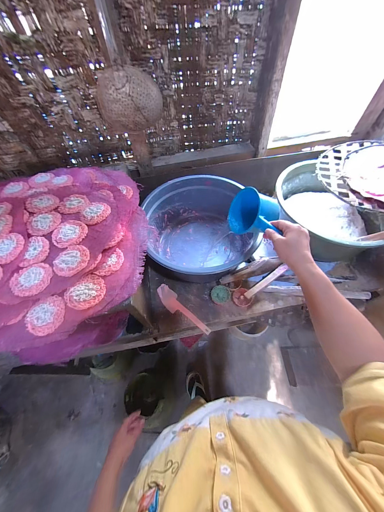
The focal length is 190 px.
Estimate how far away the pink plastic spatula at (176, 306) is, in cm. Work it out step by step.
Edges: (160, 285), (207, 335)
Physical size ≈ 23.2 cm
Size in the image = √((207 − 160)² + (335 − 285)²) = 69 px
Depth = focal length × physical size / size in the image = 190 × 23.2 / 69 = 63.9 cm
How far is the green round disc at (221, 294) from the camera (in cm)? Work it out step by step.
Edges: (210, 294), (230, 294)
Physical size ≈ 7.0 cm
Size in the image = 230 − 210 = 20 px
Depth = focal length × physical size / size in the image = 190 × 7.0 / 20 = 66.5 cm
